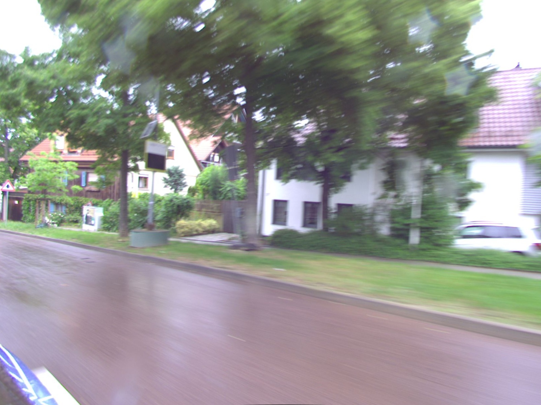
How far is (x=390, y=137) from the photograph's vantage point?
11555mm

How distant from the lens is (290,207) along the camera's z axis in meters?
18.9

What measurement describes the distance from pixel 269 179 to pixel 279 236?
20.5 ft

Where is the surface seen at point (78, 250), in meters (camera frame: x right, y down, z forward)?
(-6.38, 1.57, 11.58)

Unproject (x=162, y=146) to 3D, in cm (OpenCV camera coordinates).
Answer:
(-369, -185, 1170)

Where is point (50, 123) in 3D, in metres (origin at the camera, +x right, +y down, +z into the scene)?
(-7.88, -2.75, 12.47)

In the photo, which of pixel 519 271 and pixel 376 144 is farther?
pixel 376 144

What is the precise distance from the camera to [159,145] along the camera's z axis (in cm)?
1163

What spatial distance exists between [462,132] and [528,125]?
6.97m

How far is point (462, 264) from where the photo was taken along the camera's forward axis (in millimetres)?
9458

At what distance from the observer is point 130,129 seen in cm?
1292

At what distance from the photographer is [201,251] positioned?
9030 mm

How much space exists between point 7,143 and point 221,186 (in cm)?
2858

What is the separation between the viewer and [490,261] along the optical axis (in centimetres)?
914

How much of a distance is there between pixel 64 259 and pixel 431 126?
11596mm

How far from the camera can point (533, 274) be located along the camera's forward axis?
8026 millimetres

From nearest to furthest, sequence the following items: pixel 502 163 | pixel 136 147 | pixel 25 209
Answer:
pixel 136 147, pixel 502 163, pixel 25 209

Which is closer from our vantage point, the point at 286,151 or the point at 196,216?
the point at 286,151

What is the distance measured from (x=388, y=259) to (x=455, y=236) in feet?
6.96

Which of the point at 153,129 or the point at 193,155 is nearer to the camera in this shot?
the point at 153,129

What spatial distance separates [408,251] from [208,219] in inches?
541

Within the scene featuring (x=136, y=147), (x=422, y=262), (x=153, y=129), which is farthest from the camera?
(x=136, y=147)

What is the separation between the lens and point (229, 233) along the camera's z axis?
69.1 ft
